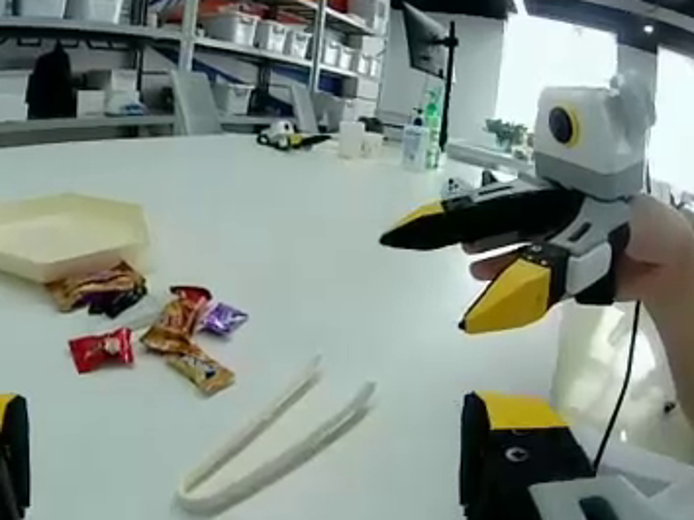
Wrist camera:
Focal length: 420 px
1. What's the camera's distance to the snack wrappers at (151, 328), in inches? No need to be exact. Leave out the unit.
11
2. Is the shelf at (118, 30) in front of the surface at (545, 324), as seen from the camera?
No
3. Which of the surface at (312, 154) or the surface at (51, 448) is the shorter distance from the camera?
surface at (51, 448)
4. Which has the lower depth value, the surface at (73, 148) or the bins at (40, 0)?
surface at (73, 148)
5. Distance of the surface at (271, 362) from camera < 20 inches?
Yes
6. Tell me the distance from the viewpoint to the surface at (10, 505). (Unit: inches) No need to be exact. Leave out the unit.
2
